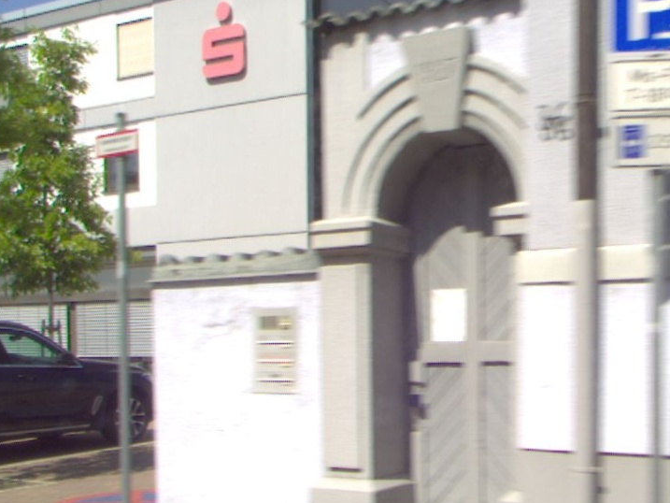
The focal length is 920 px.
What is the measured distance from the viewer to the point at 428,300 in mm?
5514

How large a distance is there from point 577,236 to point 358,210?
1.48m

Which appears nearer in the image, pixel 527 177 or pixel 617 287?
pixel 617 287

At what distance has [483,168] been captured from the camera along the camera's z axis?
5.35m

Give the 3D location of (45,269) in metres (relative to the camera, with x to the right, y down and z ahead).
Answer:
(-4.76, 0.35, 16.52)

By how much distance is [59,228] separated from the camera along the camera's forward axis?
1698cm

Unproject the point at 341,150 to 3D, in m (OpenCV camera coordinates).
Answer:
(0.06, -0.56, 5.53)

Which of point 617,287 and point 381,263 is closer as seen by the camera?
point 617,287

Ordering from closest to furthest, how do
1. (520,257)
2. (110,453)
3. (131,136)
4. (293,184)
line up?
(520,257) < (131,136) < (110,453) < (293,184)

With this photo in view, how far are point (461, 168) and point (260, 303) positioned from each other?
57.5 inches

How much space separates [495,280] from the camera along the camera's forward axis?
206 inches

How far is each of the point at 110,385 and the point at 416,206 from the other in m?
8.86

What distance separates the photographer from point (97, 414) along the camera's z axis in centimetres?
1328

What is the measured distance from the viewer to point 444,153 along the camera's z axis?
5.52 meters

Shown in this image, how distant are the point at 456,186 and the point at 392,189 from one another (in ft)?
1.24

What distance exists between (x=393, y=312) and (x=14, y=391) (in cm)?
827

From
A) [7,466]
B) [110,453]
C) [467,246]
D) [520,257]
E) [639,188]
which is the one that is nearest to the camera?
[639,188]

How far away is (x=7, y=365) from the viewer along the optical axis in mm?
12265

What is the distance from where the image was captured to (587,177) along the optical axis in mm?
4286

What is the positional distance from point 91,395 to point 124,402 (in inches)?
29.8

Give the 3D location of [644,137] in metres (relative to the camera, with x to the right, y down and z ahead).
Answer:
(1.35, -0.49, 3.94)

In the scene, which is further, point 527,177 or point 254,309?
point 254,309

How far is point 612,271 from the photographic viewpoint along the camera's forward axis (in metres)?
4.32
